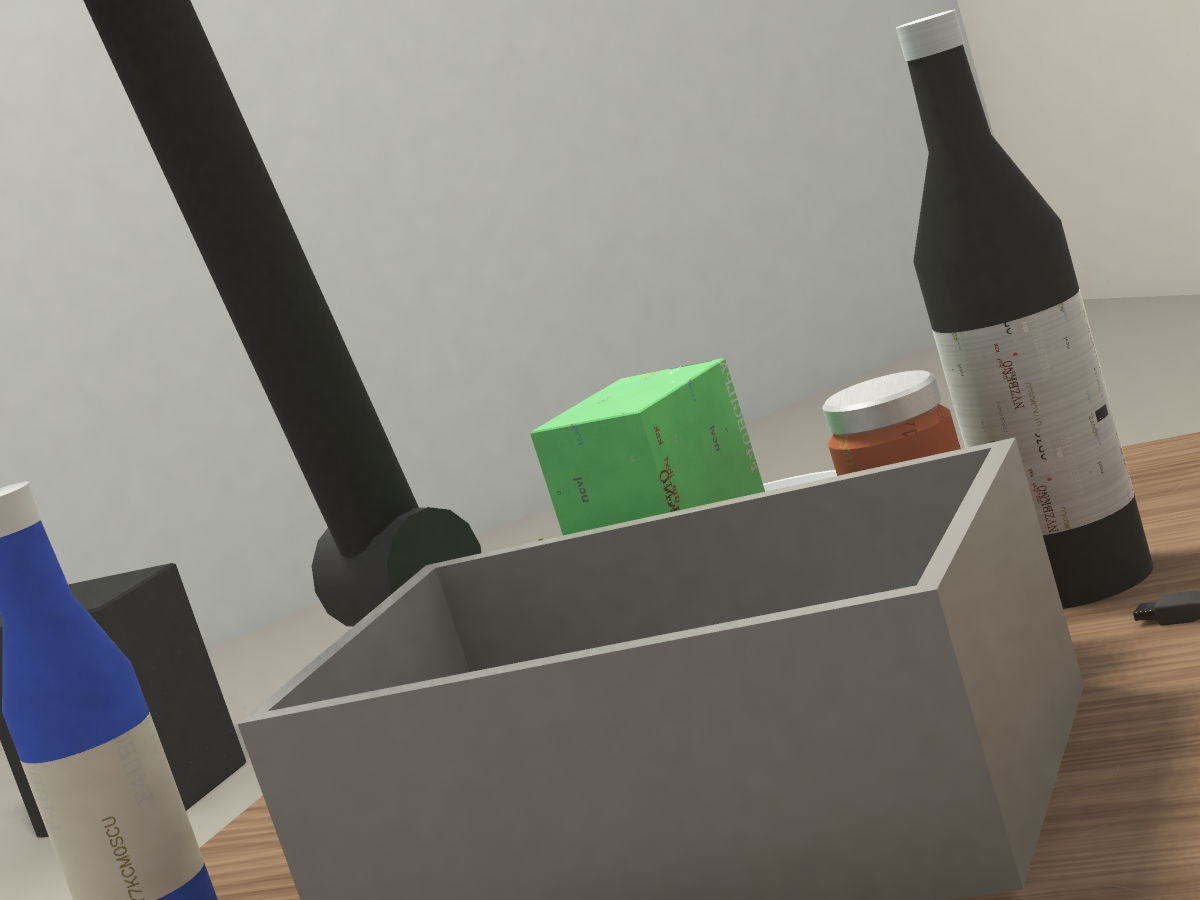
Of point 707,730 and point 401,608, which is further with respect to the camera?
point 401,608

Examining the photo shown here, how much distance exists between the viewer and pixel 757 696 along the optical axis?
0.81m

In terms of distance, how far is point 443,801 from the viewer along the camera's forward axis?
2.855 feet

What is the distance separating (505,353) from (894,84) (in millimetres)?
1196

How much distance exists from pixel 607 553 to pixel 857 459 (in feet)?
0.41

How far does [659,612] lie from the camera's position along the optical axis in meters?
1.03

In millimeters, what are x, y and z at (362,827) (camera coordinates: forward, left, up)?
(886, 97, -155)

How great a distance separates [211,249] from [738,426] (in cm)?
29.0

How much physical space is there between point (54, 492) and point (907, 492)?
138.33 inches

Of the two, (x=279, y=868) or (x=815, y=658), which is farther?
(x=279, y=868)

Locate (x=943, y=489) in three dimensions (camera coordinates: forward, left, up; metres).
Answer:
(0.967, -0.154, -0.018)

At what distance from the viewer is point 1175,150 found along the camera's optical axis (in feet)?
15.53

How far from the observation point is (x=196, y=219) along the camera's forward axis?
1126mm

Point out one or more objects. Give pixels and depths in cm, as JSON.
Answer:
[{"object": "bottle", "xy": [1017, 327], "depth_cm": 106.1}]

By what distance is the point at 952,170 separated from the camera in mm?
1066

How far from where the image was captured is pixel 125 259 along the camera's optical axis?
14.162 feet

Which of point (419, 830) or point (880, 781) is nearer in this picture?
point (880, 781)

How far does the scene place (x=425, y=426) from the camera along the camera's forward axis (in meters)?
4.62
